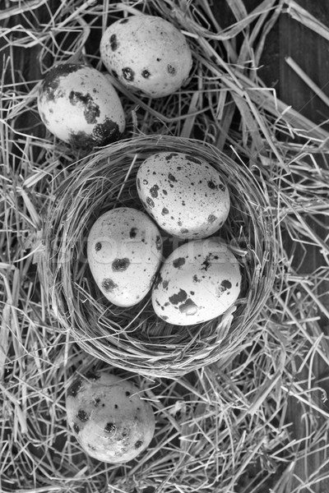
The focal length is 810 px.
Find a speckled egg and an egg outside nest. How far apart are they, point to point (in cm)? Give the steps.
Speckled egg: at (124, 255), depth ≈ 25.4 cm
Egg outside nest: at (109, 416), depth ≈ 26.6 cm
Difference in the image plane ≈ 5.3 cm
Depth difference = 26.6 − 25.4 = 1.2 cm
Straight-line distance = √(difference in the image plane² + depth difference²) = √(5.3² + 1.2²) = 5.4 cm
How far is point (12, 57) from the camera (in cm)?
28.7
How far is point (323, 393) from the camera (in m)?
0.283
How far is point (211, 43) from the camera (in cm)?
28.4
